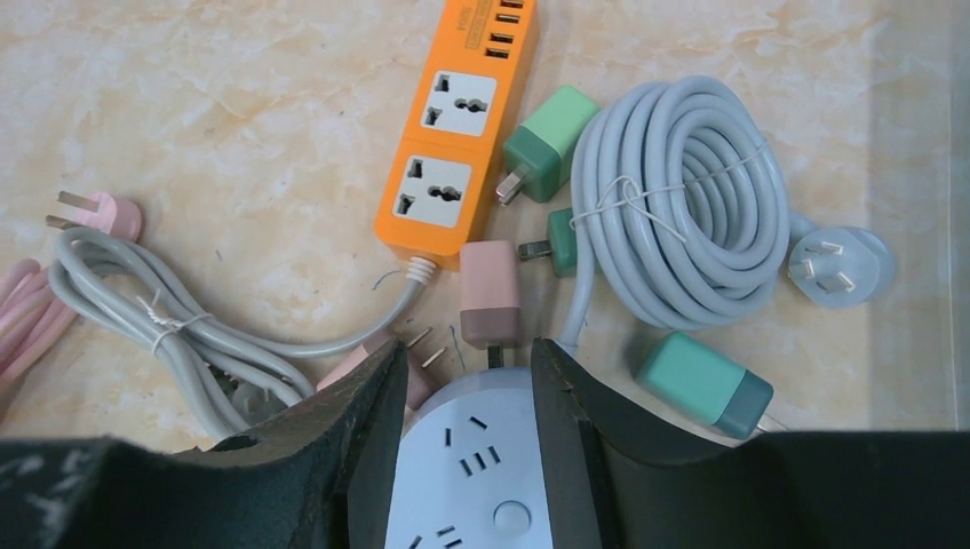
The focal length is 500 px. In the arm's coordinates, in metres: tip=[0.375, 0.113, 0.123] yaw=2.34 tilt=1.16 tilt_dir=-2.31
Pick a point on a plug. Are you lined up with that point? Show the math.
Plug: pixel (540, 145)
Going straight down, the gripper lands at: (494, 367)
Gap right in the picture ≈ 0.022 m
Gap up in the picture ≈ 0.101 m
Picture right, in the arm's axes = (cos(yaw), sin(yaw)) = (cos(2.34), sin(2.34)) = (-0.696, 0.718)
Picture up, in the arm's axes = (-sin(yaw), cos(yaw)) = (-0.718, -0.696)
Move = gap right × picture right + gap up × picture up = 0.022 × (-0.696, 0.718) + 0.101 × (-0.718, -0.696) = (-0.088, -0.054) m
New position = tip + move = (0.375, 0.113) + (-0.088, -0.054) = (0.287, 0.059) m
Distance to move = √((-0.088)² + (-0.054)²) = 0.103 m
Lined up (within 0.02 m)? 0.103 ≥ 0.02, so no
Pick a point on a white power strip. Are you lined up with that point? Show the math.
White power strip: pixel (469, 483)
Going straight down, the gripper lands at: (494, 367)
Gap right in the picture ≈ -0.011 m
Gap up in the picture ≈ -0.045 m
Picture right, in the arm's axes = (cos(yaw), sin(yaw)) = (cos(2.34), sin(2.34)) = (-0.696, 0.718)
Picture up, in the arm's axes = (-sin(yaw), cos(yaw)) = (-0.718, -0.696)
Move = gap right × picture right + gap up × picture up = -0.011 × (-0.696, 0.718) + (-0.045) × (-0.718, -0.696) = (0.040, 0.023) m
New position = tip + move = (0.375, 0.113) + (0.040, 0.023) = (0.415, 0.136) m
Distance to move = √(0.040² + 0.023²) = 0.046 m
Lined up (within 0.02 m)? 0.046 ≥ 0.02, so no
